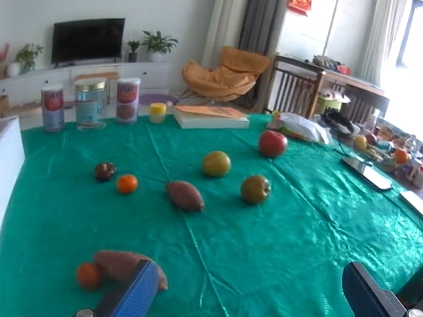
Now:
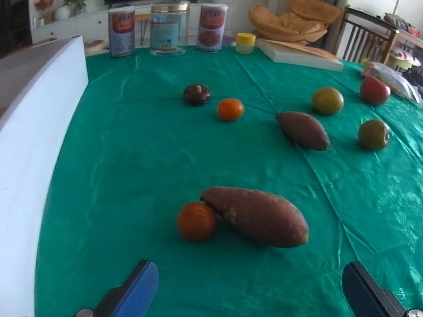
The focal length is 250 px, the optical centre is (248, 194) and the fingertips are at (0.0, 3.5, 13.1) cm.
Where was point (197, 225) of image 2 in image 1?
[87, 279]
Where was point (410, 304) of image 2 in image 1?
out of view
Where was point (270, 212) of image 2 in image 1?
[132, 269]
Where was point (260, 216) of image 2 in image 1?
[126, 271]
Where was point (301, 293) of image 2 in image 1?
out of view
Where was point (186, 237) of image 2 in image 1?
[83, 286]
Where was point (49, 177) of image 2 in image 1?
out of view
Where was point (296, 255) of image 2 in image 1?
[164, 299]
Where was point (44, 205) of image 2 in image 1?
out of view
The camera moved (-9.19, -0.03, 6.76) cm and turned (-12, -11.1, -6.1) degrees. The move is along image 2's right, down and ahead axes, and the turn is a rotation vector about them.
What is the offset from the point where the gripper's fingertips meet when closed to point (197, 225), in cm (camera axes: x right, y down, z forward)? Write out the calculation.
Match in image 1: (87, 279)
Lens distortion: too large to triangulate
Estimated depth ≈ 18.7 cm
Right of the camera = (x - centre x) × depth / focal length = (197 - 248) × 18.7 / 250 = -3.8 cm
Down from the camera = (y - centre y) × depth / focal length = (225 - 194) × 18.7 / 250 = 2.3 cm
From the fingertips = (right, down, depth) - fingertips = (-3.8, 2.3, 18.7) - (0.0, 3.5, 13.1) = (-3.8, -1.2, 5.6) cm
Would the fingertips close on that exact spot? no
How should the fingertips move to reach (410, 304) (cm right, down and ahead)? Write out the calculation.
Match in image 1: out of view, so can't triangulate
Estimated depth ≈ 18.4 cm
Right of the camera ≈ 15.5 cm
Down from the camera ≈ 10.5 cm
From the fingertips = (right, down, depth) - fingertips = (15.5, 10.5, 18.4) - (0.0, 3.5, 13.1) = (15.5, 7.0, 5.3) cm
Would the fingertips close on that exact spot? no
